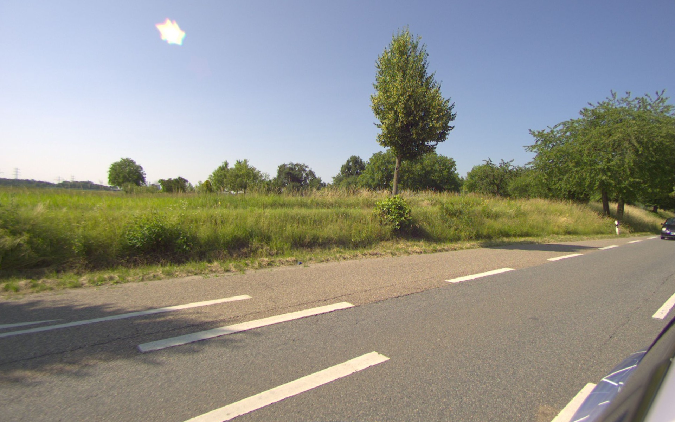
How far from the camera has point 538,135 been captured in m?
34.3

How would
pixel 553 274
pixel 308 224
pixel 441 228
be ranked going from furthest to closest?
1. pixel 441 228
2. pixel 308 224
3. pixel 553 274

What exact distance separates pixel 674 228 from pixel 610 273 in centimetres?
1924

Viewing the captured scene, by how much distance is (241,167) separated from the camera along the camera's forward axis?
1914 inches

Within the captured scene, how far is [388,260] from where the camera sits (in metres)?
10.3

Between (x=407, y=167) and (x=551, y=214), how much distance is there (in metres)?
41.7

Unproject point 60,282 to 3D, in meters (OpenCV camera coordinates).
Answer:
(-5.20, 1.38, 6.66)

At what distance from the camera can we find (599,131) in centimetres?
3014

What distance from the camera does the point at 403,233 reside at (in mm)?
15144

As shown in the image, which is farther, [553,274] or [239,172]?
[239,172]

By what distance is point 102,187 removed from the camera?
14.5 m

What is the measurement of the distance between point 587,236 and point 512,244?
893 cm

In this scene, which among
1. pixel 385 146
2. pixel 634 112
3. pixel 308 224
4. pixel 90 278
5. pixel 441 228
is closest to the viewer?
pixel 90 278

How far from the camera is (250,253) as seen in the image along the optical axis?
34.9 feet

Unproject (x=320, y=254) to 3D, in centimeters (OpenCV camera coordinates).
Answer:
(-40, 151, 1154)

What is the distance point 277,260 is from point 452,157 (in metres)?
74.7

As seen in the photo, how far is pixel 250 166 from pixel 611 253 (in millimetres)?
43488

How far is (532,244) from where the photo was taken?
53.8 feet

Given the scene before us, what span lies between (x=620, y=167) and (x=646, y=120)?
370 cm

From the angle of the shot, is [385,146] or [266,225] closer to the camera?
[266,225]

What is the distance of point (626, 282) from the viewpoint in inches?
300

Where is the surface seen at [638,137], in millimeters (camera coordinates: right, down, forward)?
(24203, -5271, 27616)

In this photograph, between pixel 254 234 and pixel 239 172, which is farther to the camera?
pixel 239 172
